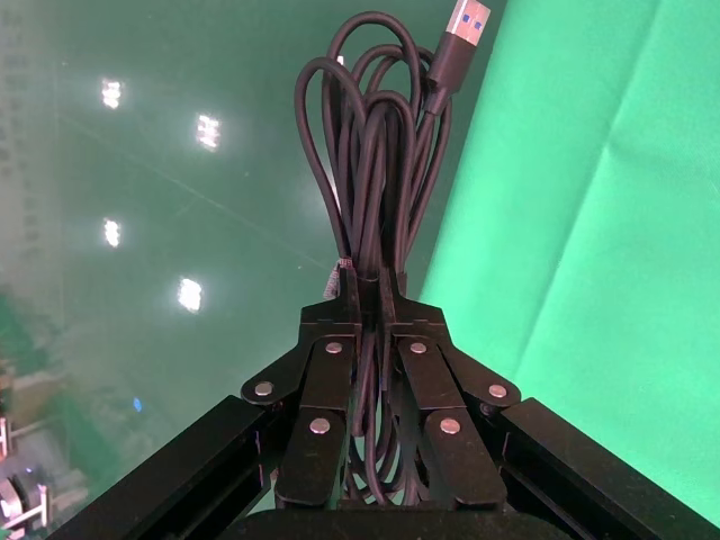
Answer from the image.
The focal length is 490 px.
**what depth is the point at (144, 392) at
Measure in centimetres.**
I'd estimate 101.3 cm.

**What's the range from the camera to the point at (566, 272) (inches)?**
About 16.9 in.

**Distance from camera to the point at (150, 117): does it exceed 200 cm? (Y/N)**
N

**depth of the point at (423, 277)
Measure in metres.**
Roughly 0.508 m.

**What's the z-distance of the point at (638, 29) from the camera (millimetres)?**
Close to 360 mm.

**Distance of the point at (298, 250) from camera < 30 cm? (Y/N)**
N

